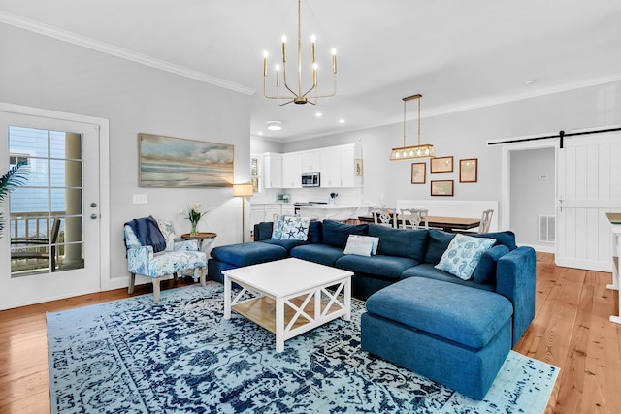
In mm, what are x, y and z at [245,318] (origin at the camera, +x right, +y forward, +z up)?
(-604, 2945, -1044)

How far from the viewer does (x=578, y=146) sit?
478cm

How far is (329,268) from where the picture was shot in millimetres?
3156

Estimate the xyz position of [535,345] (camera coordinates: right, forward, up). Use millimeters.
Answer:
(1769, 2479, -1093)

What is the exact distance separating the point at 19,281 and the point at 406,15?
186 inches

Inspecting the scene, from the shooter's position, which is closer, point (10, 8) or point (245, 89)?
point (10, 8)

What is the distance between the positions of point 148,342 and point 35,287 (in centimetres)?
190

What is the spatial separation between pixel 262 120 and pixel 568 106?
5.57m

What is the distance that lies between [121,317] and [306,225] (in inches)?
101

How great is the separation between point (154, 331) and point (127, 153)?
2.38m

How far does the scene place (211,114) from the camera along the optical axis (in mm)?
4758

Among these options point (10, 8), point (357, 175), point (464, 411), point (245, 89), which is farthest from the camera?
point (357, 175)

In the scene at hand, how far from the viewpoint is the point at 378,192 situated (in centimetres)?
738

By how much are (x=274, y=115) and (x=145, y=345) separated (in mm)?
5267

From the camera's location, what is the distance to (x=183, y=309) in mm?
3178

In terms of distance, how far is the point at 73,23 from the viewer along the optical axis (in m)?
3.23

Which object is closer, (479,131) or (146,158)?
(146,158)

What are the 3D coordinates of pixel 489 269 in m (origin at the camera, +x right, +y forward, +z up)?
(1.47, 2.58, -0.51)

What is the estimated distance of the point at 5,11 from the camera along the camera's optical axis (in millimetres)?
3029

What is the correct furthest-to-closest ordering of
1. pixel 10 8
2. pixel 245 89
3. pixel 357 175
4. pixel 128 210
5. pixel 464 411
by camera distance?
pixel 357 175 → pixel 245 89 → pixel 128 210 → pixel 10 8 → pixel 464 411

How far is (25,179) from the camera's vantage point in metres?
3.14

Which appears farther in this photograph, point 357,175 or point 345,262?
point 357,175

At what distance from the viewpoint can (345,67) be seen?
4.25 m
